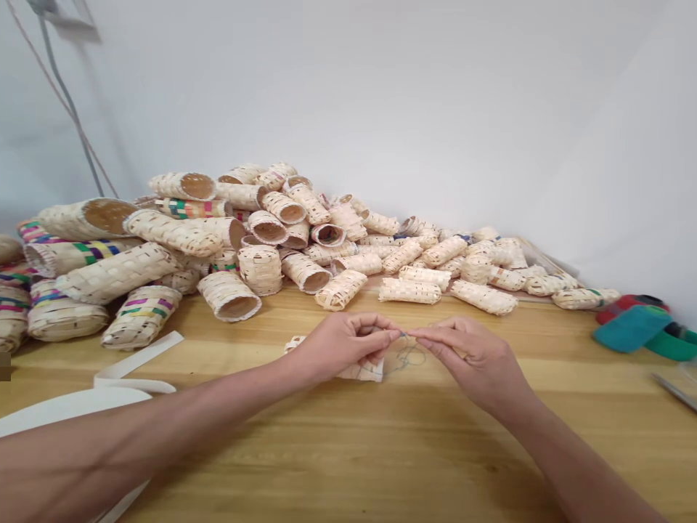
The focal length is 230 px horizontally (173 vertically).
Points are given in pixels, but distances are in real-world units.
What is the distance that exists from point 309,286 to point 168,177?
1.126 feet

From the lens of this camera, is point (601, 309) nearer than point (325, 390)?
No

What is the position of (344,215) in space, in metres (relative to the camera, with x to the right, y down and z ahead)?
(-0.007, -0.139, 0.528)

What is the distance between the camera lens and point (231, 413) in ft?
0.581

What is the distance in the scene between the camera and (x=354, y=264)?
1.586ft

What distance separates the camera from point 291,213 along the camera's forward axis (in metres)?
0.522

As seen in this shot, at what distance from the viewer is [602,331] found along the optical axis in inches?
13.82

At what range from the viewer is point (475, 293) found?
1.364 ft

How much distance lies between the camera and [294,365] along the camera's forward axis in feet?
0.645

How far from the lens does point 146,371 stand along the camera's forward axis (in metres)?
0.282

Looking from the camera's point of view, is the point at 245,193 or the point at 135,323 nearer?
the point at 135,323

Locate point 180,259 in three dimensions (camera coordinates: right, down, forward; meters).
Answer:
(-0.291, -0.005, 0.434)

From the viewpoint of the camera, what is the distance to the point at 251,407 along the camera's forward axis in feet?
0.596

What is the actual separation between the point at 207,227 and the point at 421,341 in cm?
41.6

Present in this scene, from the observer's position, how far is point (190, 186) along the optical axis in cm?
47.2

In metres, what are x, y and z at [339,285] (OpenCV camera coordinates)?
(-0.013, 0.056, 0.402)

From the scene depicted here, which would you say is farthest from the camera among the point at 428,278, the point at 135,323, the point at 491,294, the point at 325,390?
the point at 428,278

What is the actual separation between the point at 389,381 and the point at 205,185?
0.519 metres

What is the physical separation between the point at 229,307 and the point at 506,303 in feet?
1.555

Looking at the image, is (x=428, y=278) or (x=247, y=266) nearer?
(x=247, y=266)

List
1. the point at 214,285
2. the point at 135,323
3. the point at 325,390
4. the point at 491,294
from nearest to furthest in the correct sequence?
the point at 325,390 → the point at 135,323 → the point at 214,285 → the point at 491,294

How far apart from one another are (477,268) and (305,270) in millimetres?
341

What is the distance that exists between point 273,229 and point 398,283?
310 mm
